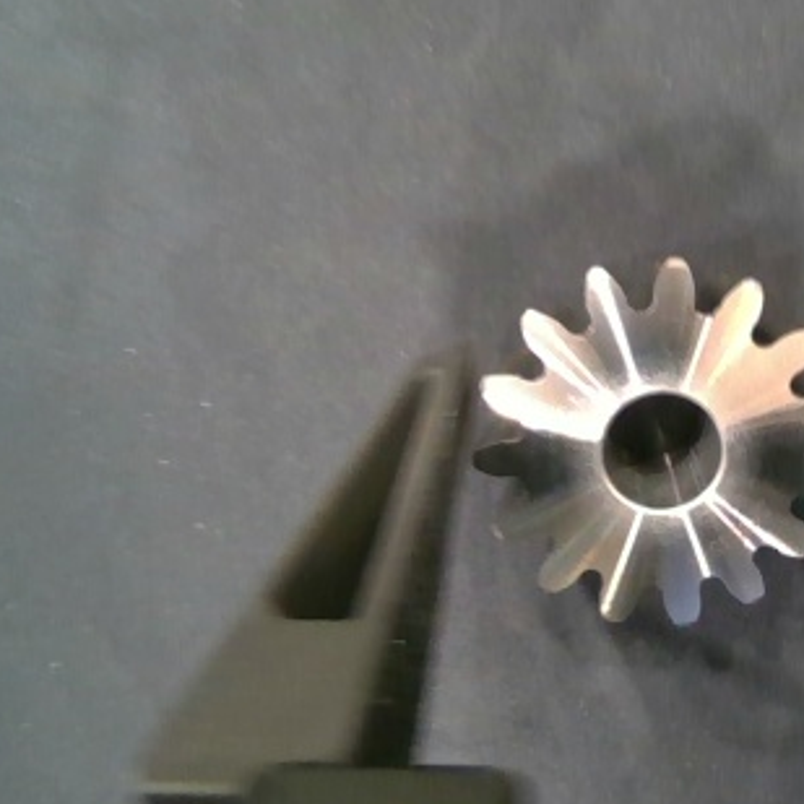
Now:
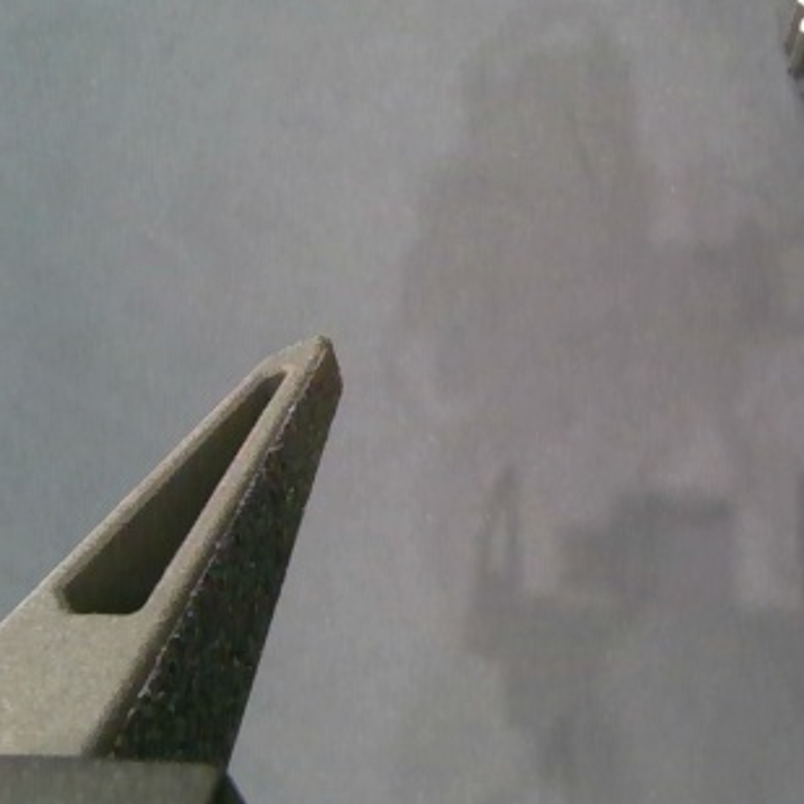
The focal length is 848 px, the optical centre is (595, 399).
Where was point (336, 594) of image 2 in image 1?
out of view
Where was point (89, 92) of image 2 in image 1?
out of view
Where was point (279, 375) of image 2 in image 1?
on the gripper
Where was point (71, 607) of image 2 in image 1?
on the gripper
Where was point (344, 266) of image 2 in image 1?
out of view
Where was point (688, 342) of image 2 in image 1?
out of view
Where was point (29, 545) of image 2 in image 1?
out of view
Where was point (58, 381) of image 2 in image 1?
out of view
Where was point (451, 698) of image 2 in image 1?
out of view
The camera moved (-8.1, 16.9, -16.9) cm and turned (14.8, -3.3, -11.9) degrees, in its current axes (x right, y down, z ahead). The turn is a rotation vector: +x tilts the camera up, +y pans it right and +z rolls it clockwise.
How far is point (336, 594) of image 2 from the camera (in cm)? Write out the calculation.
Same point in image 1: out of view, so can't triangulate
Estimated depth: about 30.4 cm
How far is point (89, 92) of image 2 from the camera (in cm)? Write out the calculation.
Same point in image 1: out of view, so can't triangulate
Estimated depth: about 32.4 cm
